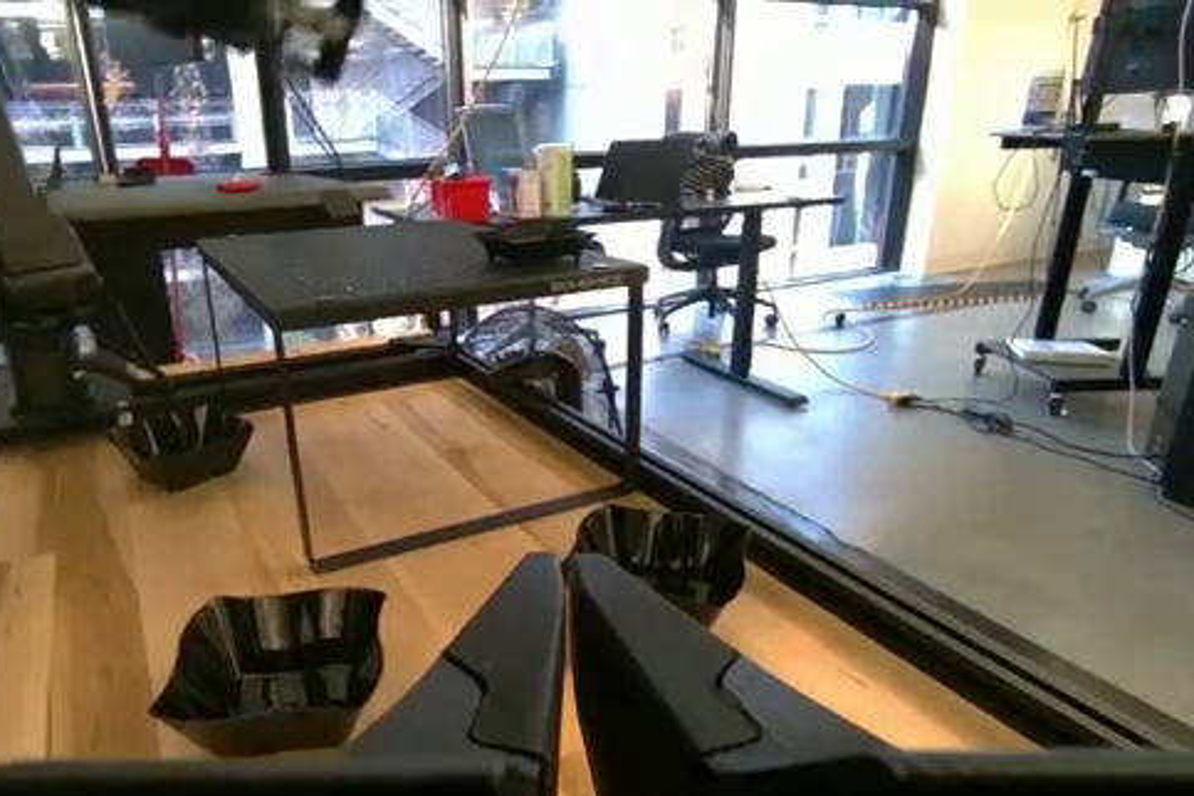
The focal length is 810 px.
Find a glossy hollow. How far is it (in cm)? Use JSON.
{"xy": [275, 671], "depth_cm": 35.6}
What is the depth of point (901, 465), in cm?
261.8
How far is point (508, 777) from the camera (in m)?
0.036
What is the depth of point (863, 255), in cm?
498.5
